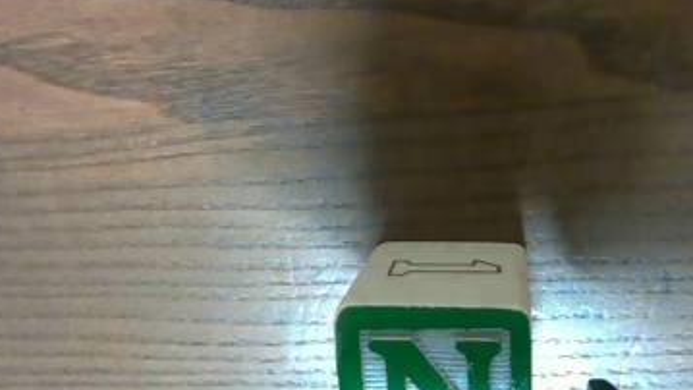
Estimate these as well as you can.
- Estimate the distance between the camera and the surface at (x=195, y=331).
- ~13.8 centimetres
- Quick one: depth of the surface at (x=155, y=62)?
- ~12.6 centimetres
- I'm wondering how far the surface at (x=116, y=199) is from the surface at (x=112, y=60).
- ~2.8 centimetres
